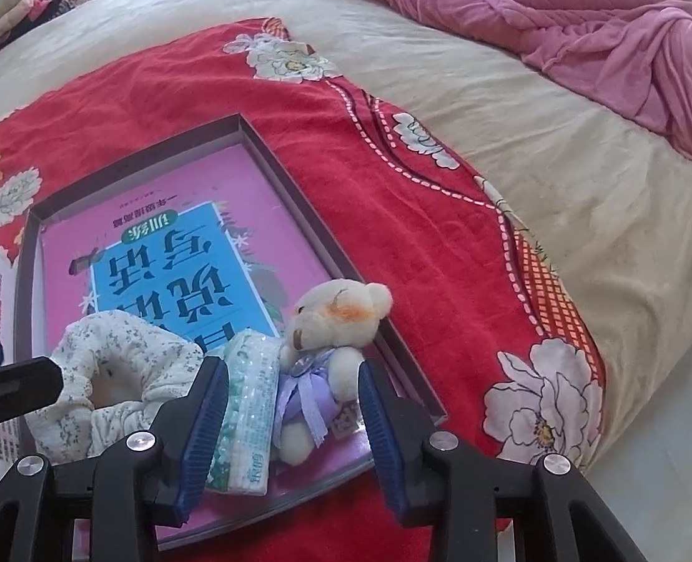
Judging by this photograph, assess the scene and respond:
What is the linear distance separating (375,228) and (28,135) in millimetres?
523

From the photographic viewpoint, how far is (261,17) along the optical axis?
537 mm

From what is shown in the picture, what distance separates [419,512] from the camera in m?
0.067

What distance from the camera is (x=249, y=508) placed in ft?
0.531

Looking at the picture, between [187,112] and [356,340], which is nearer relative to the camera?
[356,340]

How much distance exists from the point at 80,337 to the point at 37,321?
0.119 meters

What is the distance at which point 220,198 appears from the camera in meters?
0.294

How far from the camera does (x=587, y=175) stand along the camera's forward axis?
1.019 ft

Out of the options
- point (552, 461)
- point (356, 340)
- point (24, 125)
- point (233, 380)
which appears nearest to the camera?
point (552, 461)

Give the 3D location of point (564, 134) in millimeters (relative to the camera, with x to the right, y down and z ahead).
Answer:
(241, -152, 347)

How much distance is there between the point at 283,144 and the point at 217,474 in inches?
10.75

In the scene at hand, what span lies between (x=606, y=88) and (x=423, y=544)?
55.7cm

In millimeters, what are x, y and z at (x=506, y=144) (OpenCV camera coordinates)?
(155, -126, 328)

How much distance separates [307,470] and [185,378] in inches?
3.08

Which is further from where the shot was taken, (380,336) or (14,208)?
(14,208)

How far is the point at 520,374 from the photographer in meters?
0.206

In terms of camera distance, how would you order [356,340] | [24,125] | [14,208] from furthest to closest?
[24,125], [14,208], [356,340]

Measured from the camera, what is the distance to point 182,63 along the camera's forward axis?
17.23 inches

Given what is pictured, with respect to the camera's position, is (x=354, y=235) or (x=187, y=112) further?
(x=187, y=112)

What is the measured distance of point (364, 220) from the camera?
0.874 feet

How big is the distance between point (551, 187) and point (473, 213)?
9.5 centimetres

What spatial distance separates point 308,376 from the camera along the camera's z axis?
0.172 meters

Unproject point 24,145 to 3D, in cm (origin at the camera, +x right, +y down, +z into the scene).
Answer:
(-45.0, -19.3, 38.1)
